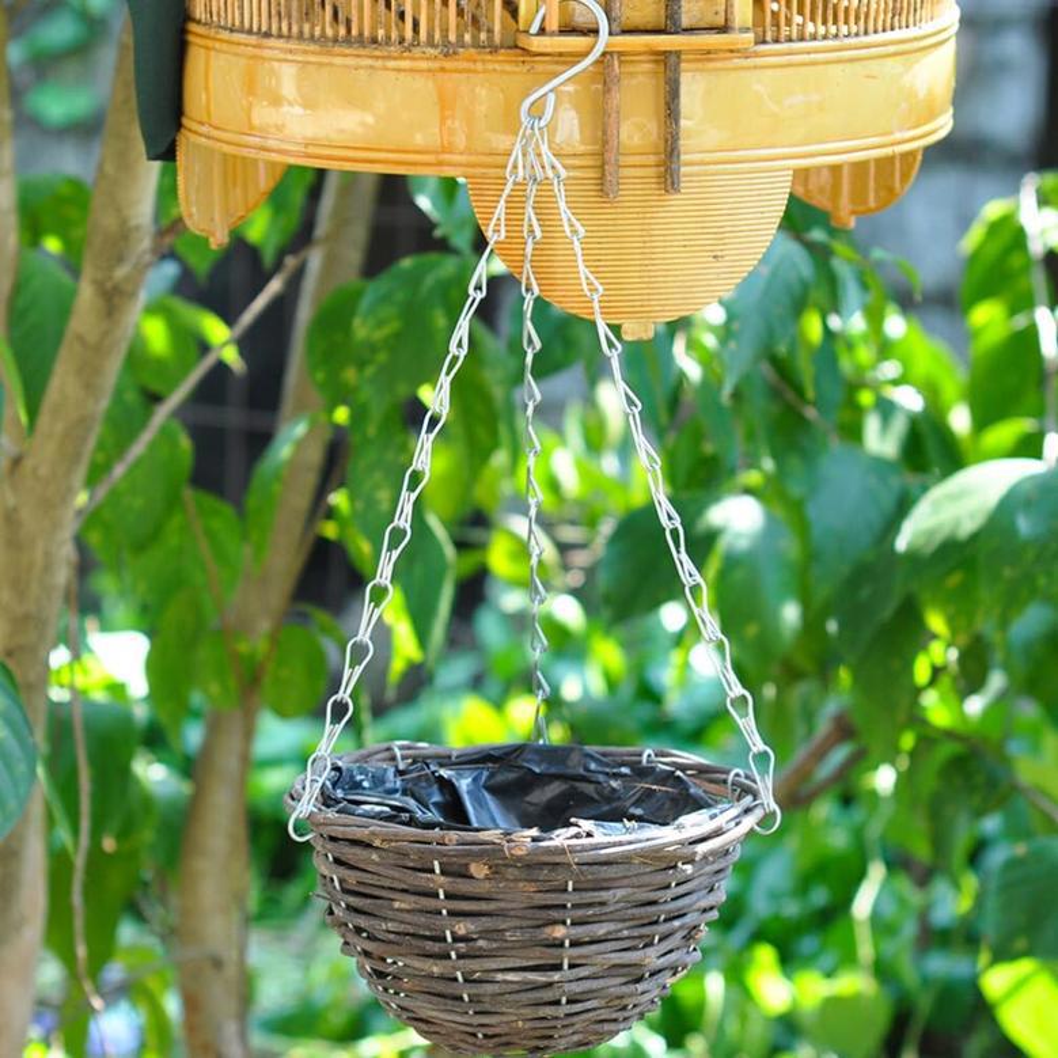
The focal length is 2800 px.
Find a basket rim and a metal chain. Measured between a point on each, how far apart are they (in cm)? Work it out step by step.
Basket rim: at (546, 838), depth ≈ 145.5 cm
Metal chain: at (406, 505), depth ≈ 153.7 cm
Gap in the image plane ≈ 19.0 cm
Depth gap = 153.7 - 145.5 = 8.2 cm
Straight-line distance = √(gap in the image plane² + depth gap²) = √(19.0² + 8.2²) = 20.7 cm
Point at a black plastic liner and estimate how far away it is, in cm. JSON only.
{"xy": [516, 792], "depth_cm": 169.8}
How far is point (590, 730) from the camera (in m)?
2.381
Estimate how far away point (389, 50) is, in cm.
151.4
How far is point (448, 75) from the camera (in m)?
1.507
